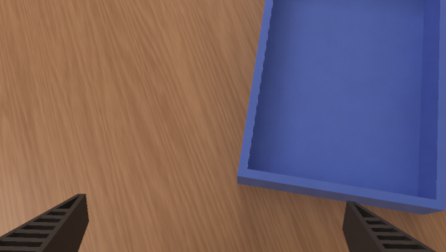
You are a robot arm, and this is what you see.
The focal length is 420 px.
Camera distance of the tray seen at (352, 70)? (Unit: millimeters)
241 millimeters
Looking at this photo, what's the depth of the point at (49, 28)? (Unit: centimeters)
26.0 centimeters
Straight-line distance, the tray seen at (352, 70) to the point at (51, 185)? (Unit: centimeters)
18.1 centimeters
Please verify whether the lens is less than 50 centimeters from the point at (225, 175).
yes
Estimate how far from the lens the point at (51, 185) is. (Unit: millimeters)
231 millimeters
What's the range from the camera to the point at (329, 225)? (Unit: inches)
8.7 inches
